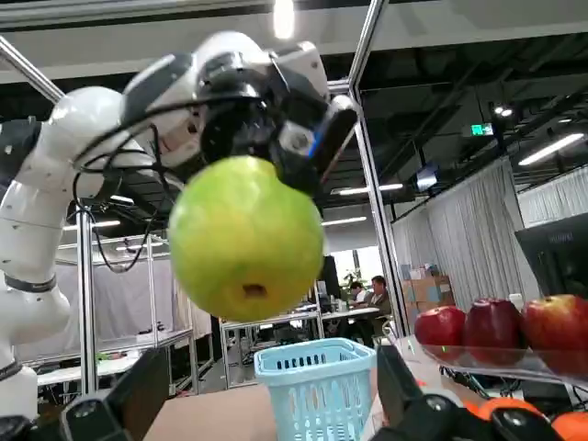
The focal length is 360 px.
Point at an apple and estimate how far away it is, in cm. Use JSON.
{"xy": [245, 231], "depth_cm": 20.4}
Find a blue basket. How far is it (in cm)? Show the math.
Pixel: (317, 380)
Endpoints: (269, 389), (369, 389)
Apparent size = 369 - 269 = 100 px
Actual size ≈ 17.3 cm
Depth = focal length × actual size / apparent size = 360 × 17.3 / 100 = 62.3 cm
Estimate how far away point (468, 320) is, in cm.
47.7
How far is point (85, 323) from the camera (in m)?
1.203
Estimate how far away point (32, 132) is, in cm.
52.5
